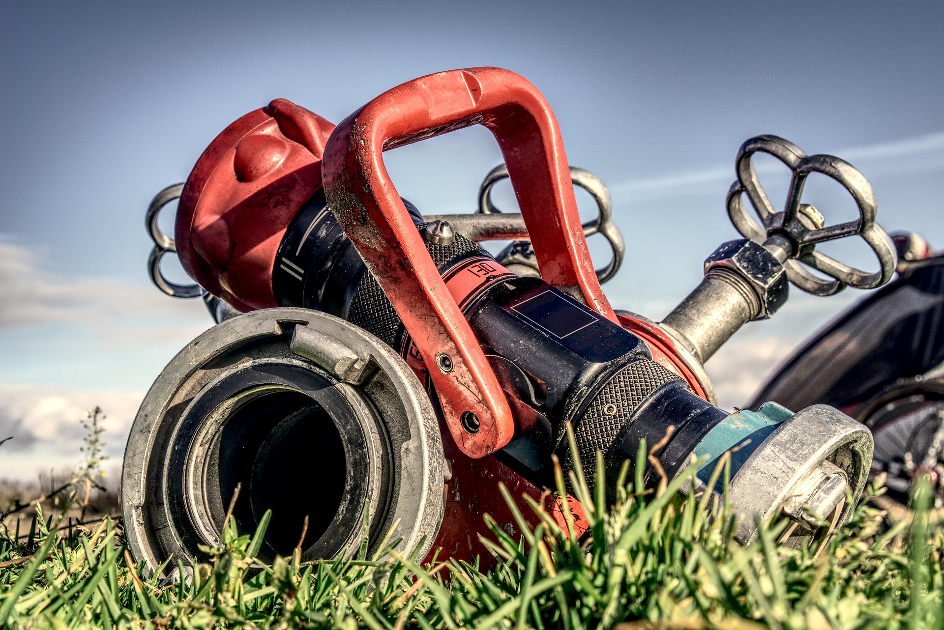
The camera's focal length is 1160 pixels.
Q: To pick up the coupling inner ring @ (272,461), how wide is it across? In inches, please. Digits only.
A: 3.1
Q: Estimate depth: the coupling inner ring @ (272,461). In inches, please. Digits only.
A: 18.9
Q: What's the camera depth reading for the valve handwheel @ (802,227)? In inches, please. Digits only.
A: 22.7
Q: Estimate the physical length of the red plastic cap @ (248,200) from the picture. In inches, please. Digits only.
A: 3.5
